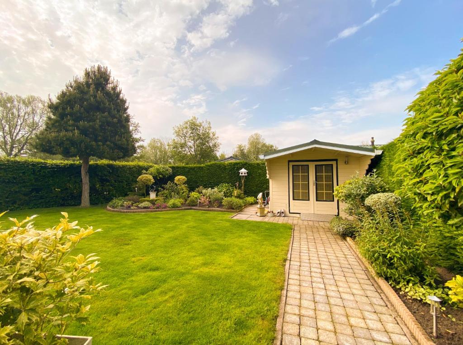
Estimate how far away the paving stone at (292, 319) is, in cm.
219.9
